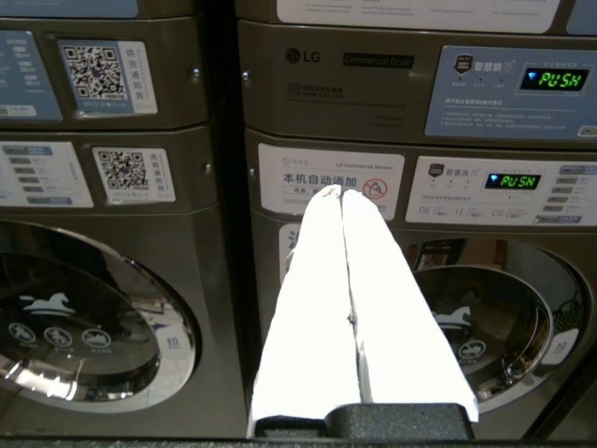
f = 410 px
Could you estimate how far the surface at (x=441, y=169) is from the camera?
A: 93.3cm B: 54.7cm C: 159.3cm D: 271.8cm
B

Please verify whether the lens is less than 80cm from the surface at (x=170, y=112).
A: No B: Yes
B

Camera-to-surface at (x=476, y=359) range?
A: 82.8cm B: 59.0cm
A

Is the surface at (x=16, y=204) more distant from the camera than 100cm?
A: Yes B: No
B

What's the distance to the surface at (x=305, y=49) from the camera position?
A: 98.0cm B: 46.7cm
B

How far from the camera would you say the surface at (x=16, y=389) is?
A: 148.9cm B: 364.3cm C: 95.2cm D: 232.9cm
C

